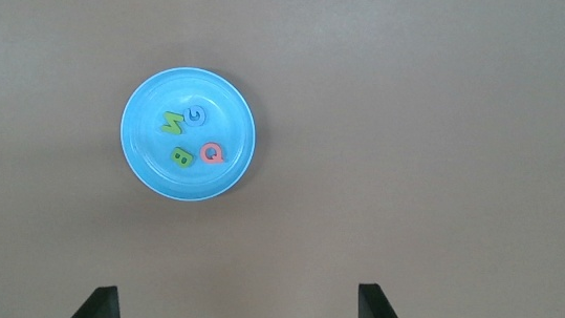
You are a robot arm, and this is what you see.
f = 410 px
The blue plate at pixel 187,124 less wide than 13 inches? Yes.
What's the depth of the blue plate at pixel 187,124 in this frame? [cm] I'd say 61.4 centimeters.
